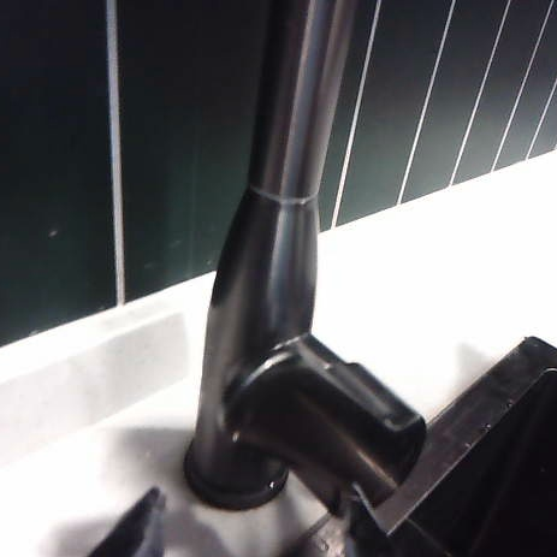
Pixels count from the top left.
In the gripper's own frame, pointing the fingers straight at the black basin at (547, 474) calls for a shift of 0.175 m to the right and 0.220 m down.
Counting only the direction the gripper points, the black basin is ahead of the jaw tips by 0.211 m.
